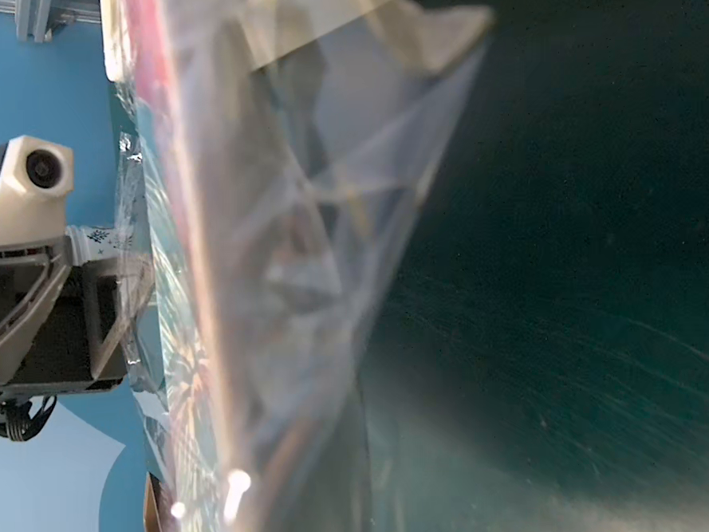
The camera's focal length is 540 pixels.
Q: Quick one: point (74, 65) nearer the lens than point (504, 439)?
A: no
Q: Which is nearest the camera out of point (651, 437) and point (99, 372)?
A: point (651, 437)
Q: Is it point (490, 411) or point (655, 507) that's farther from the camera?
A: point (490, 411)
